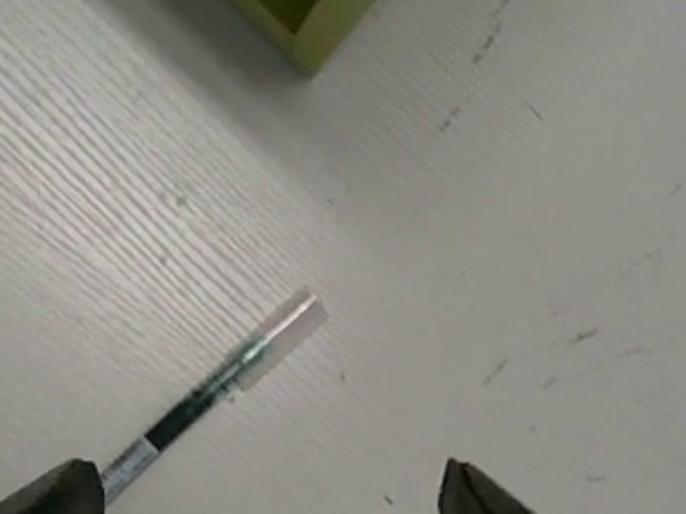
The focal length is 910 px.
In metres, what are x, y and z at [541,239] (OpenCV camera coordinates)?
(0.082, -0.006, 0.387)

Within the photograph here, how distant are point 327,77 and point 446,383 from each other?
130 millimetres

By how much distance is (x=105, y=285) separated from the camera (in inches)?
13.01

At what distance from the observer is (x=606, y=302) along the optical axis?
39.3 centimetres

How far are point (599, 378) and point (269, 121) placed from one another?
17.4 centimetres

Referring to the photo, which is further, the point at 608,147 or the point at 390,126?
the point at 608,147

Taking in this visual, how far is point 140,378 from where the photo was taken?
329 millimetres

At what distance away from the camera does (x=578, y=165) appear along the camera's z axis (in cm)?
39.7

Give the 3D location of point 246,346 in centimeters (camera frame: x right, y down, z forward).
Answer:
(-3.6, 3.4, 34.0)

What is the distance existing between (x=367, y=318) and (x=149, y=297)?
8.5 cm

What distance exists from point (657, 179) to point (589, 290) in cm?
6.0

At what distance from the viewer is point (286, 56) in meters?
0.36

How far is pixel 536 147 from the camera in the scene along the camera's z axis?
1.287 feet

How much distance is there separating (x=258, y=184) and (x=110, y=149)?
56mm

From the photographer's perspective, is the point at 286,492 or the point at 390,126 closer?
the point at 286,492

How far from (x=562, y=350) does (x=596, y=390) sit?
0.02 meters

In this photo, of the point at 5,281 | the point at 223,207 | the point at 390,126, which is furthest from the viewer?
the point at 390,126

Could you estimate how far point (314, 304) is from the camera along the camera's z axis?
349 mm

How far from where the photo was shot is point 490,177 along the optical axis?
0.38 metres

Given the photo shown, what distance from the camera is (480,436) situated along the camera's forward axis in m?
0.37

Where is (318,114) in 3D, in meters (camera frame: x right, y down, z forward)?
(-0.010, -0.055, 0.365)

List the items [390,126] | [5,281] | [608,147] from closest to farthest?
[5,281], [390,126], [608,147]
